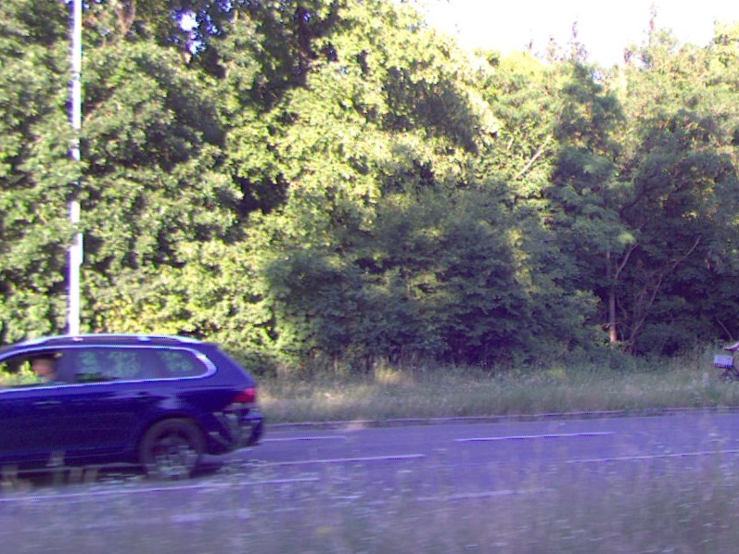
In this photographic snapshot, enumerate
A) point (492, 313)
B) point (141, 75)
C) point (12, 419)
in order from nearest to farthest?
point (12, 419)
point (141, 75)
point (492, 313)

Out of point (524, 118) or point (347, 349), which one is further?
point (524, 118)

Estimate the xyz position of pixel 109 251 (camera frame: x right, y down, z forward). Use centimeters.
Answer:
(-552, -51, 2096)

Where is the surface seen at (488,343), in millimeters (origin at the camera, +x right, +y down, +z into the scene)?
(3381, 1801, 25673)

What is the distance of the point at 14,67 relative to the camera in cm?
1955

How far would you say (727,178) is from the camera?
3288 centimetres

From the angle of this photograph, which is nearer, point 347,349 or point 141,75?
point 141,75

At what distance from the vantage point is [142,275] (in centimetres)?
2150

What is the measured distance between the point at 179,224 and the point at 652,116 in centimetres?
2392

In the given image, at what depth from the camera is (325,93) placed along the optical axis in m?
26.7

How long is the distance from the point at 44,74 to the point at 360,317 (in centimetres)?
877

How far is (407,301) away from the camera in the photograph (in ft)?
78.1

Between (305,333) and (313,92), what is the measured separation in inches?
291

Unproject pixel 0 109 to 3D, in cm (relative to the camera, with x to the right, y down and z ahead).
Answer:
(-795, -351, 2163)

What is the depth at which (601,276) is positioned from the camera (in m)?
38.1

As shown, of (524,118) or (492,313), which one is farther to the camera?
(524,118)

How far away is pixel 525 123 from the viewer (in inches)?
1296

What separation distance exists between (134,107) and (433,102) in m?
14.4

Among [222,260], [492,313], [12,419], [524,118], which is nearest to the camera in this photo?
[12,419]

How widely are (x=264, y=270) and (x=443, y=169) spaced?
9821 mm

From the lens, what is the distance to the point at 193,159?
22.8m

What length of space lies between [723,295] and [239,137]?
2166 centimetres

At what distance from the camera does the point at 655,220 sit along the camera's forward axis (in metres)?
41.8
